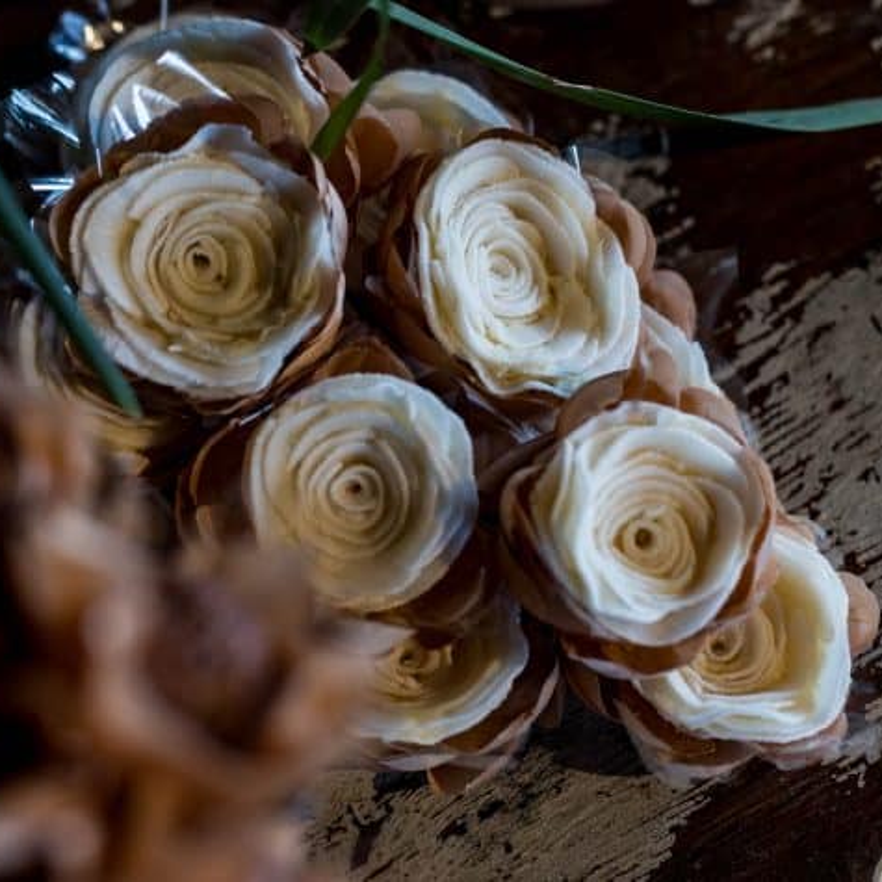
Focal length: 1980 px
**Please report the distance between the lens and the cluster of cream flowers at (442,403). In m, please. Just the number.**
0.317

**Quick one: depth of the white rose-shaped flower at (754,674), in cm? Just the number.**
32.5

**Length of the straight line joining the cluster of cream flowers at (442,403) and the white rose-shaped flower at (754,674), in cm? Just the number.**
6.8

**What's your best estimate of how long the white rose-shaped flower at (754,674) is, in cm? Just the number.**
4.6

